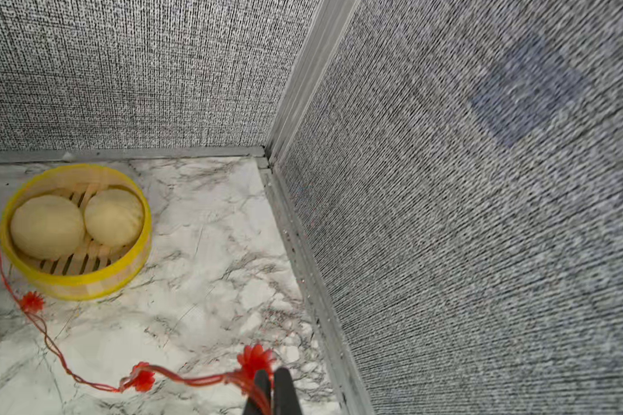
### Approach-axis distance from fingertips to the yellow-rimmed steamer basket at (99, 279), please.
about 217 mm

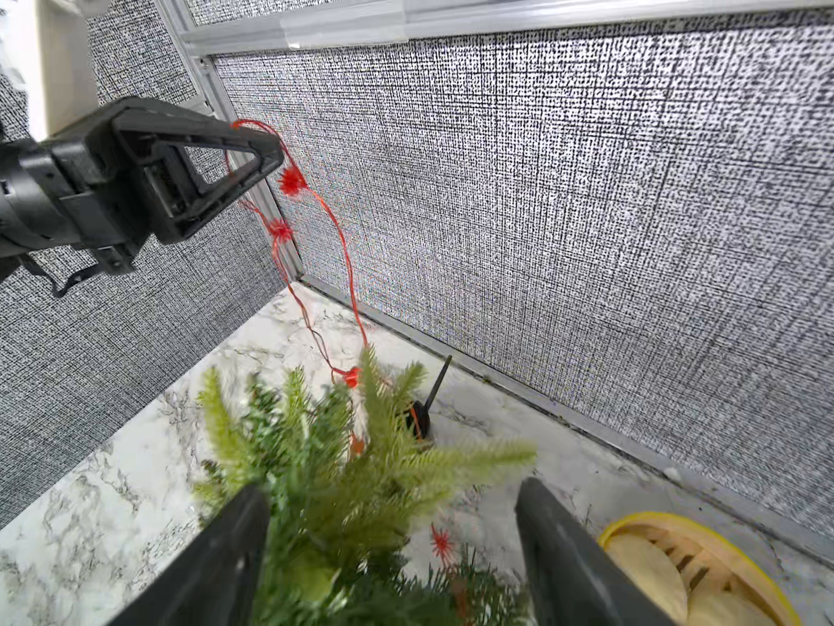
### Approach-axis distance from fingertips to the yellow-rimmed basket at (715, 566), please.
about 138 mm

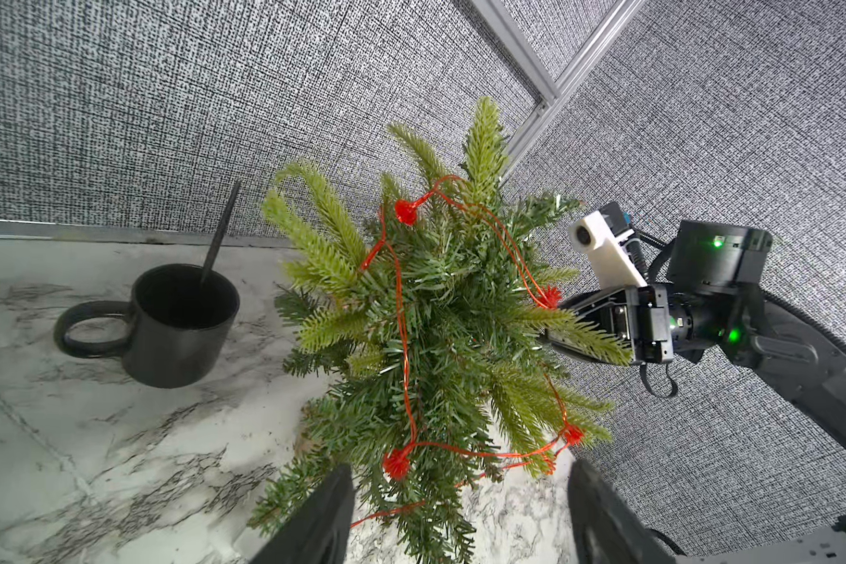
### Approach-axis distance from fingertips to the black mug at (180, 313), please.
about 239 mm

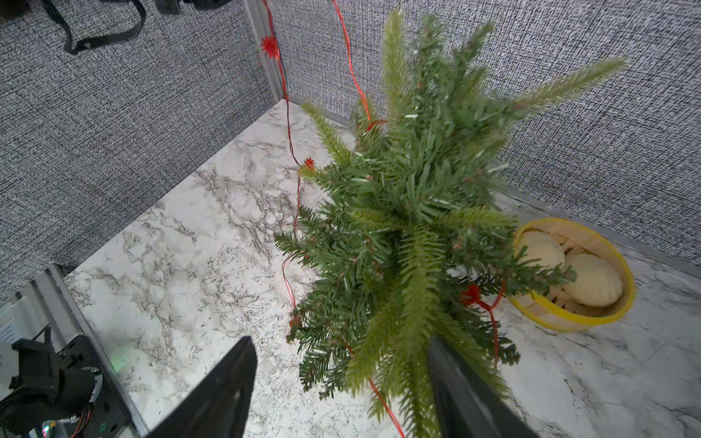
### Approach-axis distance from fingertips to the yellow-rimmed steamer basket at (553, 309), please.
about 203 mm

